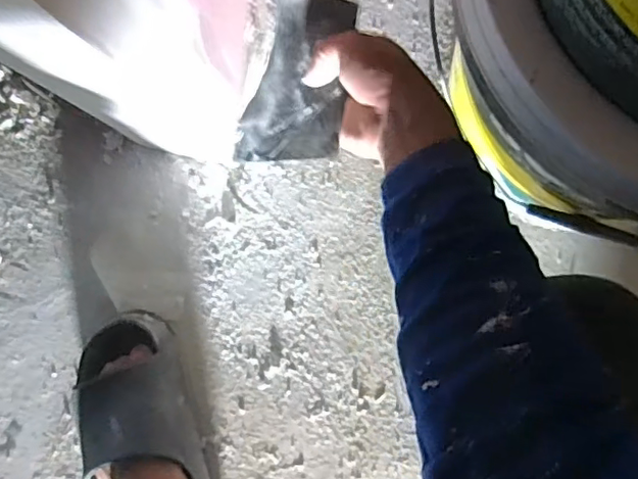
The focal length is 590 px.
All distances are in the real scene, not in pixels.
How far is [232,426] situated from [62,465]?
197 millimetres

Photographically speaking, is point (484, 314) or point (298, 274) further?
point (298, 274)

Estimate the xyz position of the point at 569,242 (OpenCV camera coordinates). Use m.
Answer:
(0.258, 0.003, 0.614)

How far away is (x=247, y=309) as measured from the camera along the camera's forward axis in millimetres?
641

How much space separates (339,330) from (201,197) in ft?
0.685

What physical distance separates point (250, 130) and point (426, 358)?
261 millimetres

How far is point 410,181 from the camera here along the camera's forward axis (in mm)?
379

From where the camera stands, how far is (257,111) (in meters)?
0.492

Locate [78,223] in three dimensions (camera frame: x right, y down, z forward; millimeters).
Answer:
(-271, -18, 664)

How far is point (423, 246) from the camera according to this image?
34.5cm

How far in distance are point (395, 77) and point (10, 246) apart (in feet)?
1.644

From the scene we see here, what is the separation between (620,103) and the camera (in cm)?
28.2

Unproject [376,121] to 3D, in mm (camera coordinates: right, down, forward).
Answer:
(40, -83, 414)

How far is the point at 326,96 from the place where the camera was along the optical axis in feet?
1.511

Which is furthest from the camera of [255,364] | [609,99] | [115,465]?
[255,364]

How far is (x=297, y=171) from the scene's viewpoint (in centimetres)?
64.6

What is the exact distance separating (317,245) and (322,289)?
48 mm

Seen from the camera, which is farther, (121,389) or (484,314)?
(121,389)

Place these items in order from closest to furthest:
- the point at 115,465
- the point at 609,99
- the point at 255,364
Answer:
the point at 609,99
the point at 115,465
the point at 255,364

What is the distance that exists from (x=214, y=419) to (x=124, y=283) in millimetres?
177

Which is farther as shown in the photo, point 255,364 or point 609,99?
point 255,364

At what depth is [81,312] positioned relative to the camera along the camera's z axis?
0.656 metres

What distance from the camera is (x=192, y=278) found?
647 mm
